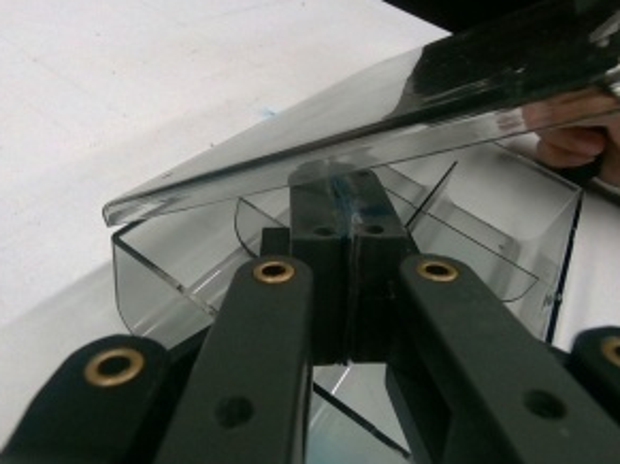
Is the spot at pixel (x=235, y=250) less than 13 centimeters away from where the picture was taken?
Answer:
Nope.
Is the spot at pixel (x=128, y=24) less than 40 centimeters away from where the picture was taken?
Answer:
Yep.
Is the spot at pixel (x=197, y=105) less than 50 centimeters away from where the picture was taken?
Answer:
Yep.
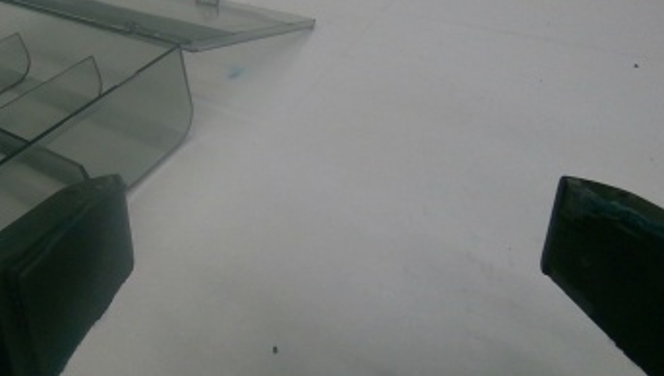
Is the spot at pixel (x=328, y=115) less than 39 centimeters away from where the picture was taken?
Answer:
Yep.
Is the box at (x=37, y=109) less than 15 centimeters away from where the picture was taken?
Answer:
Nope.
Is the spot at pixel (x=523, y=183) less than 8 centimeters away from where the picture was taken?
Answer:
Nope.
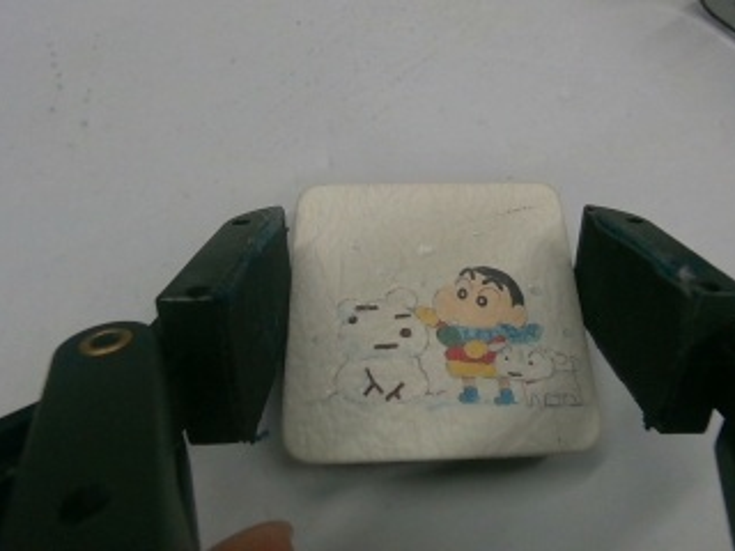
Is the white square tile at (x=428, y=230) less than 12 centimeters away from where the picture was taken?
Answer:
Yep.
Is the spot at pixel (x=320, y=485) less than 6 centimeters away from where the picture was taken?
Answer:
Nope.
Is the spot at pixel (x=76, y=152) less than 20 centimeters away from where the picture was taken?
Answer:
Yep.
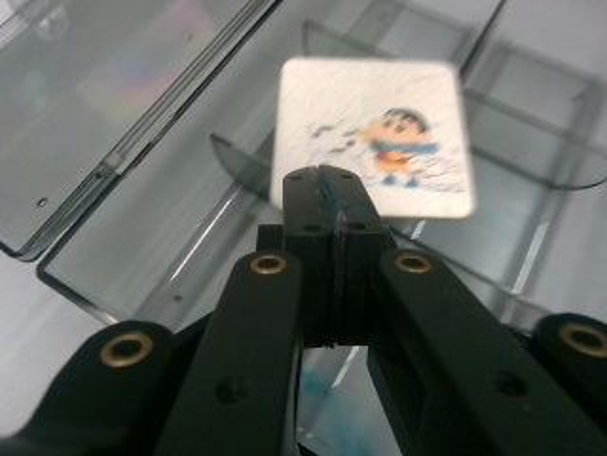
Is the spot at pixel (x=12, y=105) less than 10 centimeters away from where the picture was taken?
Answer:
Nope.
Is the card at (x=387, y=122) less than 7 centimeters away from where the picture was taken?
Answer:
Nope.
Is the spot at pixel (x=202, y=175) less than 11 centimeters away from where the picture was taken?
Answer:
Nope.
